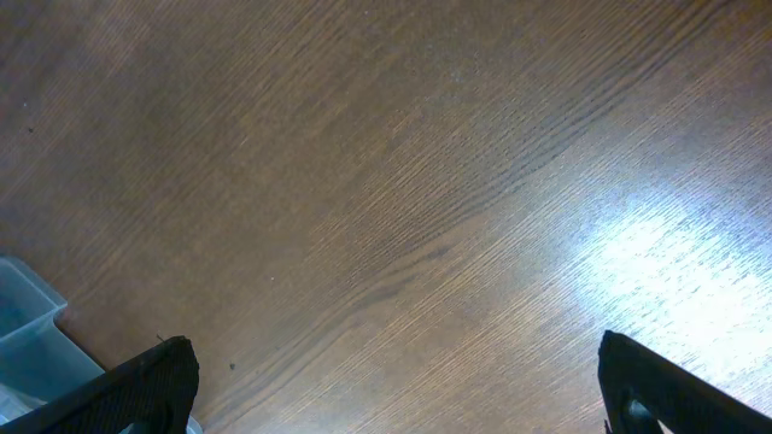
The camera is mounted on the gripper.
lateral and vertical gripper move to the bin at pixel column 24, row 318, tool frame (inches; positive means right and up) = (-12, -6)
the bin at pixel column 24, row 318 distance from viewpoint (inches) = 13
